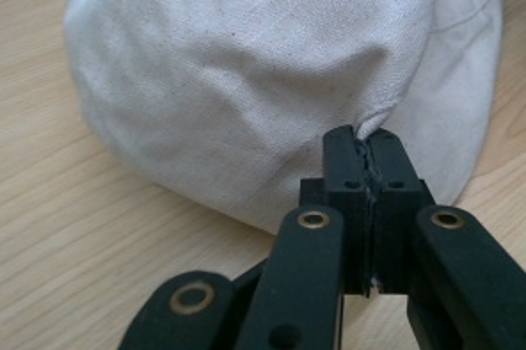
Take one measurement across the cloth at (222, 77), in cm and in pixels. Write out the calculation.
True span ≈ 18.8 cm
Endpoints: (73, 77), (493, 77)
Apparent span = 493 − 73 = 420 px
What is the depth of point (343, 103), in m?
0.107
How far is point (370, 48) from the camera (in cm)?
9.7
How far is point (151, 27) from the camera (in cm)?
12.7
